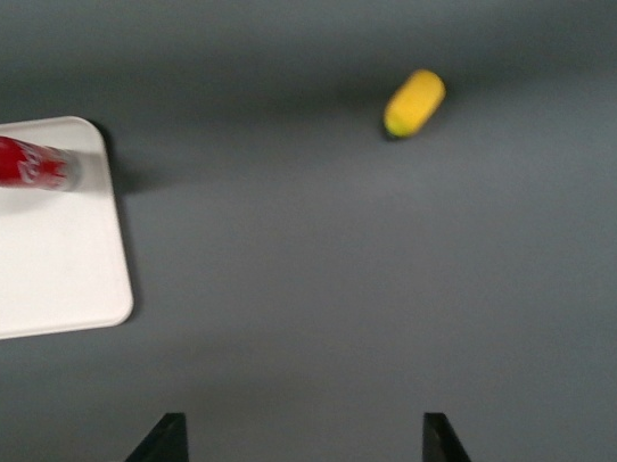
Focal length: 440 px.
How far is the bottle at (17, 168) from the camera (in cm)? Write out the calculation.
True size ≈ 4.7 cm
Edges: (17, 186), (19, 141)
Apparent size = sqrt((19 - 17)^2 + (186 - 141)^2) = 45 px
Distance = focal length * true size / apparent size = 440 * 4.7 / 45 = 46.0 cm
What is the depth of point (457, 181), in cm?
57.1
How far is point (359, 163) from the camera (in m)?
0.564
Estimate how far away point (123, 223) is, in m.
0.564
